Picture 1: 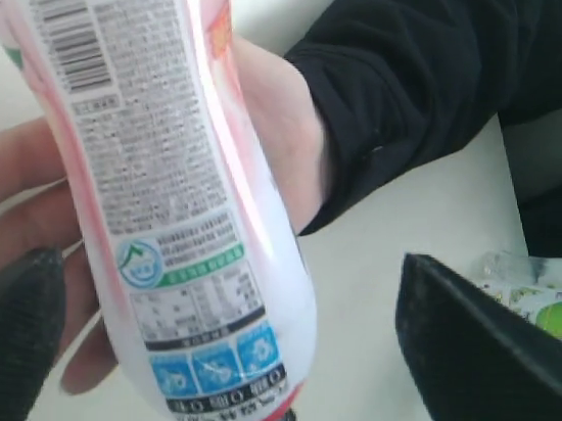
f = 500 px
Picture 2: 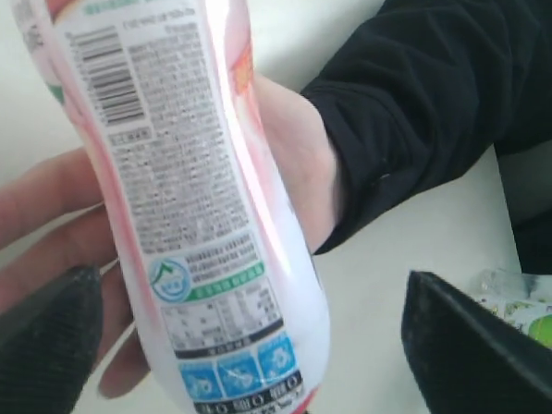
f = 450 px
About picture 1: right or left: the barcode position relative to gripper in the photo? left
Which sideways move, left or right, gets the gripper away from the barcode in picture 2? right
